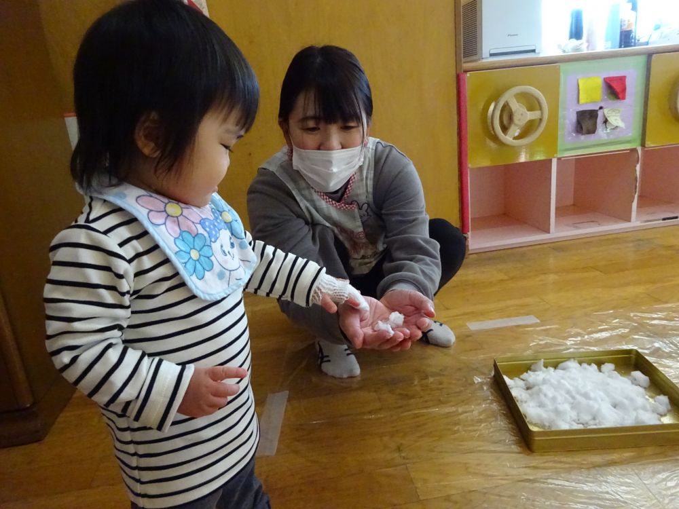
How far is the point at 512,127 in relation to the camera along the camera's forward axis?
1552 millimetres

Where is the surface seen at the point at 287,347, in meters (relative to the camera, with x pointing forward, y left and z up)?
(1.19, 0.13, -0.24)

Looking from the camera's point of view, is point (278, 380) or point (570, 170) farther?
point (570, 170)

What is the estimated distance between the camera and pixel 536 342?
1.09m

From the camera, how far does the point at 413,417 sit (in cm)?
88

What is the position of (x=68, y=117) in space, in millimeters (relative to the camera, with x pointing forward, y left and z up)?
(1204, 690, 351)

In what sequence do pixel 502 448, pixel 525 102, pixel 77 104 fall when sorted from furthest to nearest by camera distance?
pixel 525 102, pixel 502 448, pixel 77 104

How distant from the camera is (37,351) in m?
0.95

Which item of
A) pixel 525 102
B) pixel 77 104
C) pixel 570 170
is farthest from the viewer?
pixel 570 170

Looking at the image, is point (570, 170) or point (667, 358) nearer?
point (667, 358)

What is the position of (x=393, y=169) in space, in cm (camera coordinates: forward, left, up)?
(104, -12, 19)

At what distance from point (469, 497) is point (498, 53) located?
142 cm

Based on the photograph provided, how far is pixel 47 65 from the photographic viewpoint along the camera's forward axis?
1.16m

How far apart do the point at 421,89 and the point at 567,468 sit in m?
1.15

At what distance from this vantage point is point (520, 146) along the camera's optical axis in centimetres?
159

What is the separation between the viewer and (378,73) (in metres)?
1.47

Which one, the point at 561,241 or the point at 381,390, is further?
the point at 561,241

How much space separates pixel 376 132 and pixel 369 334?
3.01ft

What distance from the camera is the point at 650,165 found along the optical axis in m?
2.06

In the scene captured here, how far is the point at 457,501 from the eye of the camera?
2.27 feet

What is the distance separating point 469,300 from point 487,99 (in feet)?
2.21

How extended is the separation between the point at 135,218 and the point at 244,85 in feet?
0.57

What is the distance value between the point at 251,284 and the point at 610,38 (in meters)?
1.87
